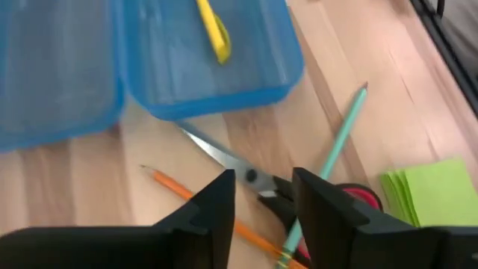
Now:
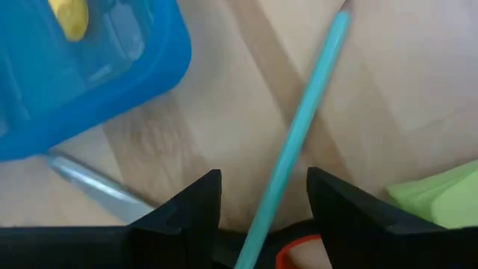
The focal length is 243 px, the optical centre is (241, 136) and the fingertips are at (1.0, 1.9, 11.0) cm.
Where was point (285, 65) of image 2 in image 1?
[334, 107]
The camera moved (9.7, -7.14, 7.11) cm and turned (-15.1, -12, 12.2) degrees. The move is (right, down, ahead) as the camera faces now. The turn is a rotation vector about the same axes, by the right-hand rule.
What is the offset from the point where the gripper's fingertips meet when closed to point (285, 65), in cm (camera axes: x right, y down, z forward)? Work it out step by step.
Same point in image 1: (334, 107)
Lens distortion: small
Without the rotation = (334, 107) rotated by (15.1, 12, -12.2) degrees = (392, 1)
Disparity in x = 392 − 285 = 107 px
Pixels from centre = 392 − 241 = 151 px
Depth = (focal length × move right − pixels from centre × move ahead) / disparity = (243 × 9.7 − 151 × 7.11) / 107 = (2357.1 − 1073.61) / 107 = 1283.49 / 107 = 12.0 cm
Right of the camera = (x − centre x) × depth / focal length = (285 − 241) × 12.0 / 243 = 2.2 cm
Down from the camera = (y − centre y) × depth / focal length = (65 − 136) × 12.0 / 243 = -3.5 cm
From the fingertips = (right, down, depth) − fingertips = (2.2, -3.5, 12.0) − (1.0, 1.9, 11.0) = (1.2, -5.4, 1.0) cm
Between the fingers? no
